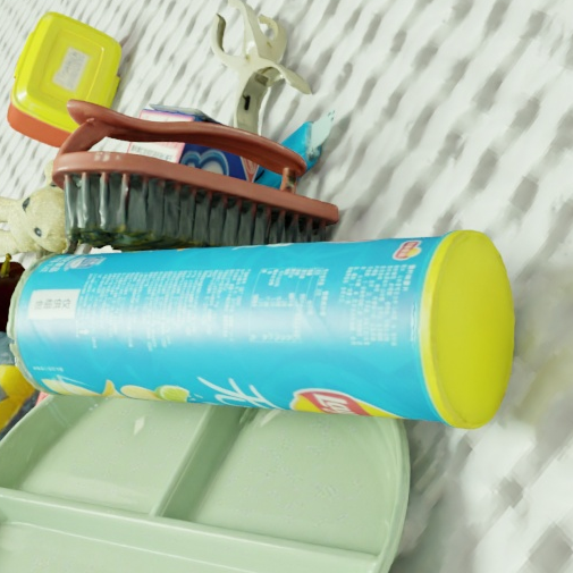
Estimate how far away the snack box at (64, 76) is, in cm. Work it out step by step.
Opposite edges: (87, 24), (40, 142)
Real size across the view ≈ 10.4 cm
Size in the image = √((87 - 40)² + (142 - 24)²) = 127 px
Focal length ≈ 1040 px
Distance = focal length × real size / size in the image = 1040 × 10.4 / 127 = 85.2 cm
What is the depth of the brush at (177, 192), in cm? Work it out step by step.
Opposite edges: (59, 185), (334, 205)
Real size across the view ≈ 13.4 cm
Size in the image = √((334 - 59)² + (205 - 185)²) = 276 px
Distance = focal length × real size / size in the image = 1040 × 13.4 / 276 = 50.5 cm
